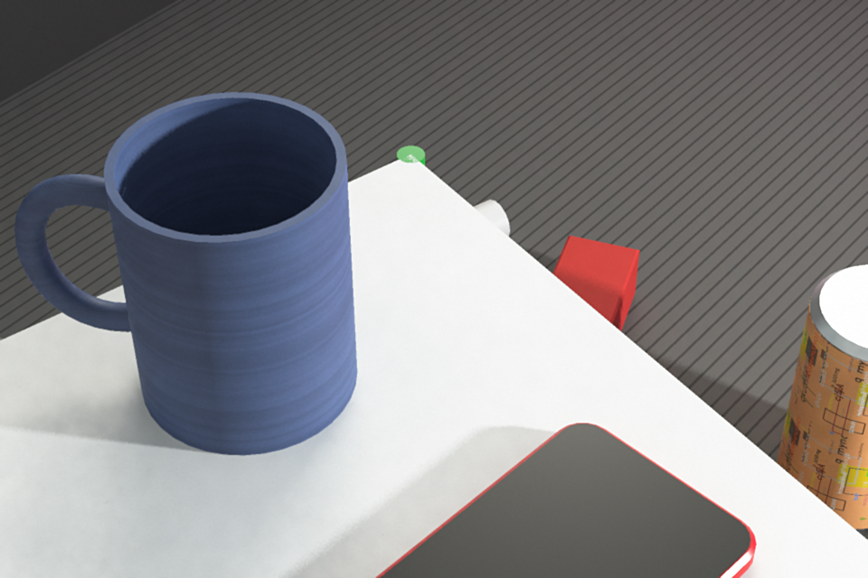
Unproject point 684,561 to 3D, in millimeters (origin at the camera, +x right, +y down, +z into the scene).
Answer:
(75, 82, 494)

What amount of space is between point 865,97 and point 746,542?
2.083 feet

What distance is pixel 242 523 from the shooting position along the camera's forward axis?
20.32 inches

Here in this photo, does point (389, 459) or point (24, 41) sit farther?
point (24, 41)

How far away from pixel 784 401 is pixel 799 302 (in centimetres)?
7.9

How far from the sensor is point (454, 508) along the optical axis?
1.706 feet

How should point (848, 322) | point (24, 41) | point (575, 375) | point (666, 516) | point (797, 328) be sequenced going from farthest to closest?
point (24, 41)
point (797, 328)
point (848, 322)
point (575, 375)
point (666, 516)

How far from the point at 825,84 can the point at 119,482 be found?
68.8cm

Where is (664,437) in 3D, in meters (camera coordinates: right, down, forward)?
(0.076, 0.049, 0.542)

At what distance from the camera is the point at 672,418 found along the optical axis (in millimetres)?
548

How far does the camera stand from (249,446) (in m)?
0.534

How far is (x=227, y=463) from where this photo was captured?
53.4cm

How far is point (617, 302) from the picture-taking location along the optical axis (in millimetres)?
878

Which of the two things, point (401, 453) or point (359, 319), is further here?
point (359, 319)

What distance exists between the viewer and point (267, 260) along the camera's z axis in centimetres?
48.3

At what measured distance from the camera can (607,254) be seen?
2.975 feet

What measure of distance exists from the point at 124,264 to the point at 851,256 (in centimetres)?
56.4
